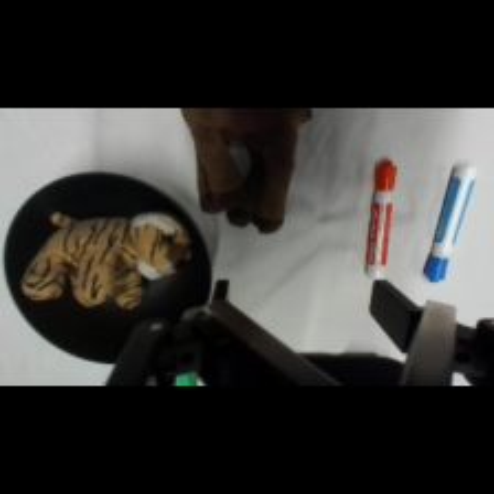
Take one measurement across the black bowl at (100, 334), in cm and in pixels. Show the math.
Real size ≈ 16.8 cm
Edge pixels: (21, 312), (180, 209)
Size in the image = sqrt((180 - 21)^2 + (312 - 209)^2) = 189 px
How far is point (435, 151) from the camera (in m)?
0.276
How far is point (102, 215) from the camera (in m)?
0.263
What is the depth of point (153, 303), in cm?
29.2
